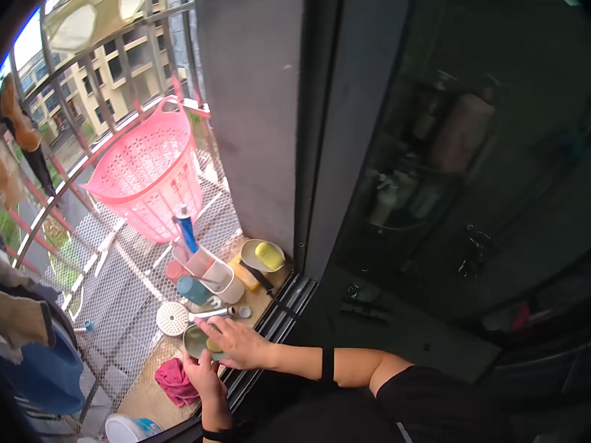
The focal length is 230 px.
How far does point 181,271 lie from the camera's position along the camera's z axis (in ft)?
1.760

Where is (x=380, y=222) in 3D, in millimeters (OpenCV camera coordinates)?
(293, 2, 747)

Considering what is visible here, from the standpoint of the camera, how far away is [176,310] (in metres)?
0.529

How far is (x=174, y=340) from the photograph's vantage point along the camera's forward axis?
49.8 centimetres

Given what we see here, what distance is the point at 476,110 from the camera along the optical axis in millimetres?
380

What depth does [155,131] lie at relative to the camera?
2.085ft

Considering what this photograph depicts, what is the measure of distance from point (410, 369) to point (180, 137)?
84.7 cm

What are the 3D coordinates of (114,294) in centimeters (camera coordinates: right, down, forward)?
(-62.5, 24.4, 56.1)

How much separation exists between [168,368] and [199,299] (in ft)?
0.737

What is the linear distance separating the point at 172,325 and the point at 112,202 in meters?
0.365

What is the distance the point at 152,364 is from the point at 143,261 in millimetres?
340

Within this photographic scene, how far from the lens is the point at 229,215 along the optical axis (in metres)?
0.746

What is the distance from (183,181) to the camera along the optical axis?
560mm

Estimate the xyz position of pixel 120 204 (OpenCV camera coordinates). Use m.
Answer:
(-0.455, -0.045, 0.456)

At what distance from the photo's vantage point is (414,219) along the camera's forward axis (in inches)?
30.29

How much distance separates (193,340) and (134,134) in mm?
684

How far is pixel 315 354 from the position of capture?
36.0cm
